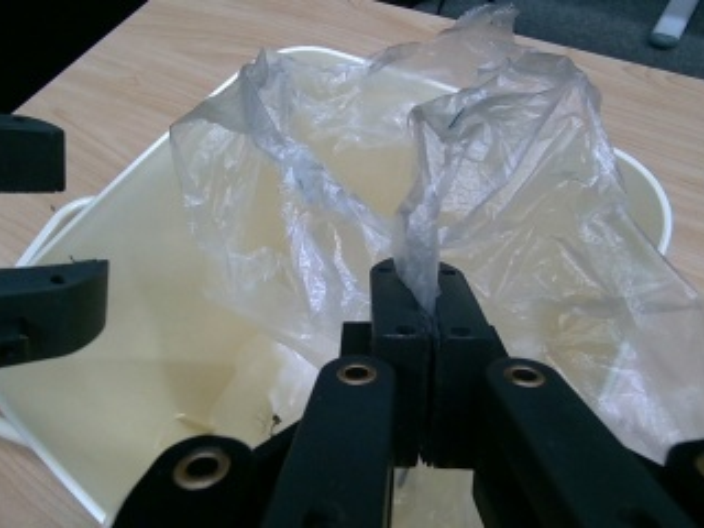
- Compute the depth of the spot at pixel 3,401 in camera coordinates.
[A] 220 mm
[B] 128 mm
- B
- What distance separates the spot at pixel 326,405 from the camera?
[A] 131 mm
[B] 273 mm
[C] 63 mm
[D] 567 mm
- C
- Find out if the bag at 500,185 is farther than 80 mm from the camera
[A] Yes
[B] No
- A
